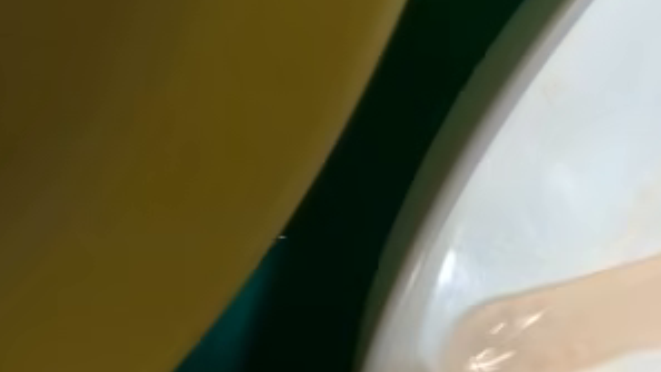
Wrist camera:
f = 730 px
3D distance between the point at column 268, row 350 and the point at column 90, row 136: 0.04 m
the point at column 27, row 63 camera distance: 0.06 m
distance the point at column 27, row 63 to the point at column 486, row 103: 0.05 m
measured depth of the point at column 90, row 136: 0.06 m
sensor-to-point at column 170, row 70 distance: 0.06 m
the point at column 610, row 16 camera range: 0.08 m
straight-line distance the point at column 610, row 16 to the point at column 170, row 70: 0.05 m
